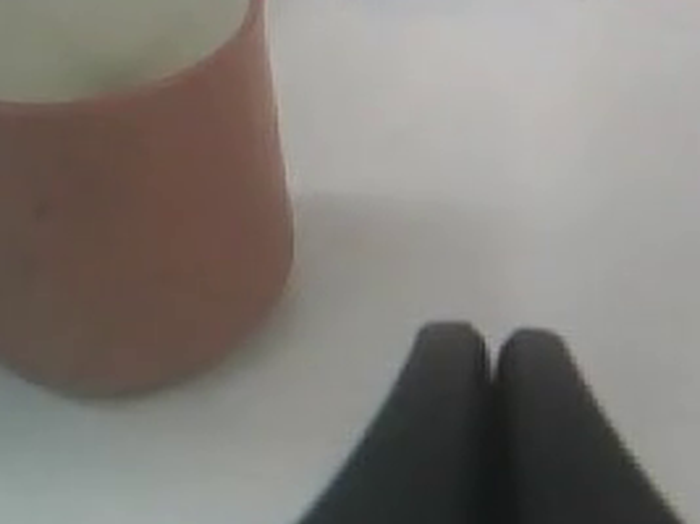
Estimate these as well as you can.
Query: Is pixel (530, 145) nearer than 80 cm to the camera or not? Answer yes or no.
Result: Yes
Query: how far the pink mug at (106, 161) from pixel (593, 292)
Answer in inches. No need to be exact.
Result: 6 in
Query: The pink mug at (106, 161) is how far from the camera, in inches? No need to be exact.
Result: 11 in
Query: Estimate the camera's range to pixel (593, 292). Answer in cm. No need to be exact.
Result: 35 cm
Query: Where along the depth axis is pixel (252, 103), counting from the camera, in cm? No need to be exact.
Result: 31 cm
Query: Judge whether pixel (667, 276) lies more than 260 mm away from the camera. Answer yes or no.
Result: Yes
